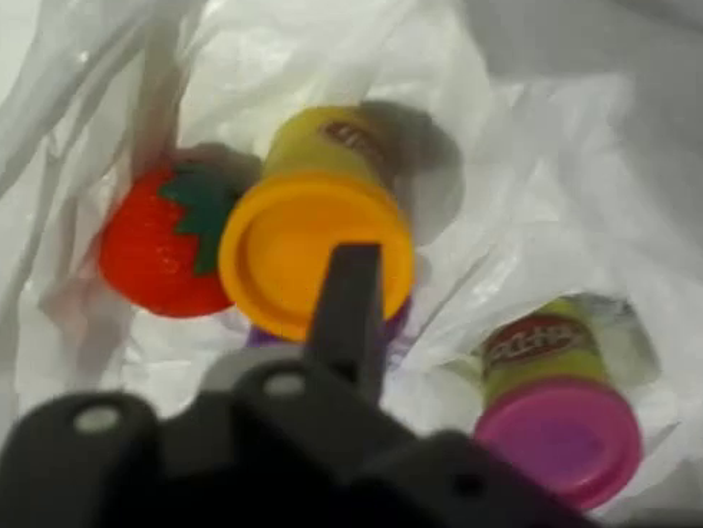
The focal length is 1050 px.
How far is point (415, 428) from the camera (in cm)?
36.4
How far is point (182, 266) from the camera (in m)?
0.290
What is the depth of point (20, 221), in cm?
27.0
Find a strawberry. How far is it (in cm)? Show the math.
Position in the image: (157, 248)
Edges: (161, 315), (172, 163)
Apparent size = √((172 − 161)² + (315 − 163)²) = 152 px
Physical size ≈ 4.3 cm
Distance = focal length × physical size ÷ apparent size = 1050 × 4.3 ÷ 152 = 29.7 cm
